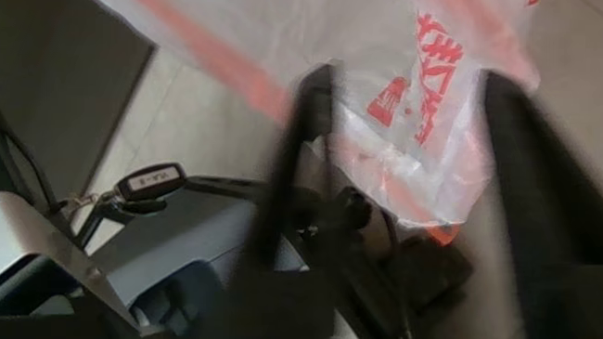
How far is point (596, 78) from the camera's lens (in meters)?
0.557

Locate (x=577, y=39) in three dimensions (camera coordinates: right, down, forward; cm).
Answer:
(27.4, -12.9, 56.6)

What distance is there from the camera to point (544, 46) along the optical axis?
1.935 feet

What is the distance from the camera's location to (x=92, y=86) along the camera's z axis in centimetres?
98.6

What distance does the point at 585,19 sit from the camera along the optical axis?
0.558 metres

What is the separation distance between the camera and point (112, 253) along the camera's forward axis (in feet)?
2.185

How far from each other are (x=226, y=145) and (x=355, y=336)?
0.455m

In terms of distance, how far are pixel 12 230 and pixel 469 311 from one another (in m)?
0.469

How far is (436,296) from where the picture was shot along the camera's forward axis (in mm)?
582

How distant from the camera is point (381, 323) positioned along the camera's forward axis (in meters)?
0.488

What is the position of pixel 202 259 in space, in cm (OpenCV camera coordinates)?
(-9.1, 8.2, 58.6)

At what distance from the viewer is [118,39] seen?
0.950 metres

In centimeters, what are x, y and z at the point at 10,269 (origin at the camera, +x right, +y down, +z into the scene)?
(-18.2, 6.1, 40.7)

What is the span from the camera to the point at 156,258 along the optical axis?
61.7 centimetres
